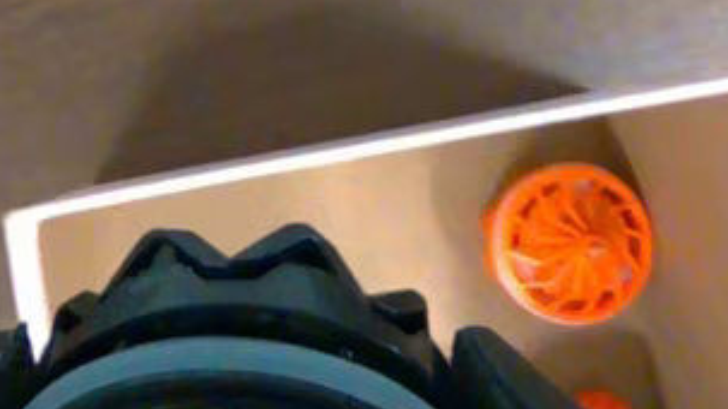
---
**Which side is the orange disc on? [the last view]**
right

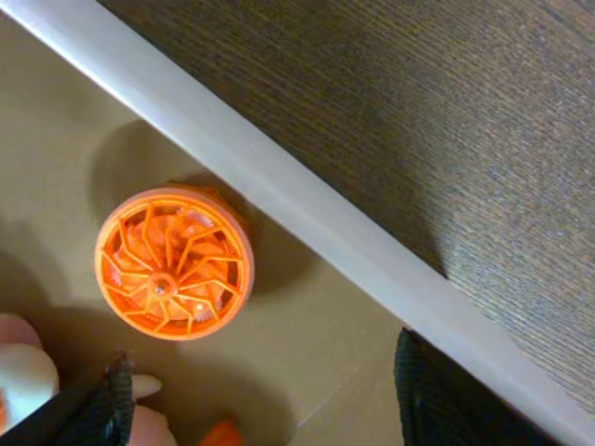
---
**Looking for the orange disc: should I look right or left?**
left

